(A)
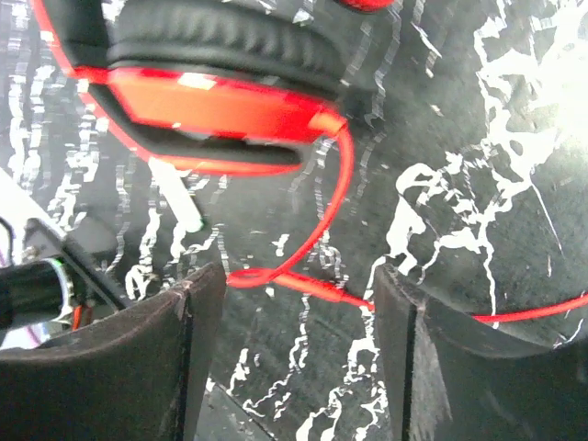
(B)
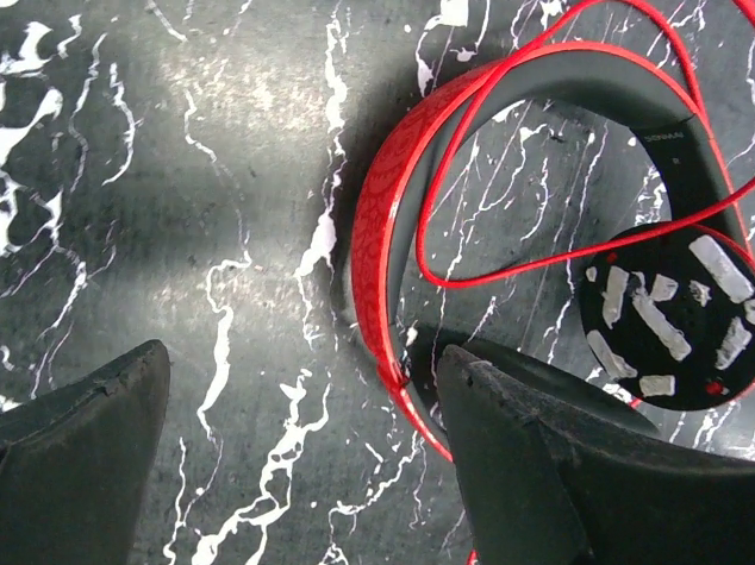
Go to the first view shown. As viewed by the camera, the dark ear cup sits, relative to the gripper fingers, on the left.
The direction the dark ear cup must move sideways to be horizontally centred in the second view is left.
